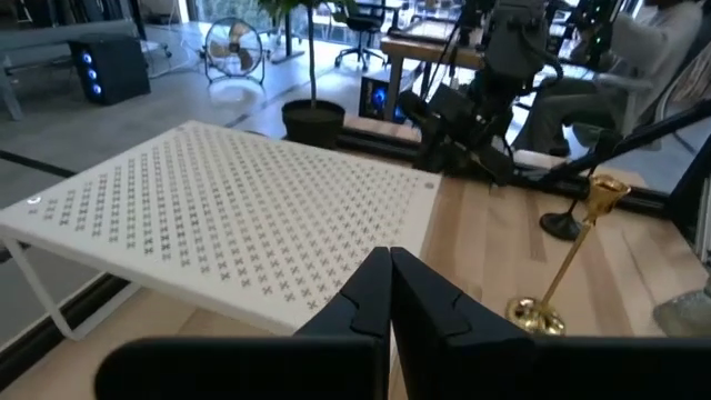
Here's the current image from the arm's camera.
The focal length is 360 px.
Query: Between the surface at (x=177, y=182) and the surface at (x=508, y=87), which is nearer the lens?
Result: surface at (x=177, y=182)
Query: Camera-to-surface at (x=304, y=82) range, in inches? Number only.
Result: 162.9
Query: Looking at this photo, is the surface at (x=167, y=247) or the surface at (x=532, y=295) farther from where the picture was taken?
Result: surface at (x=532, y=295)
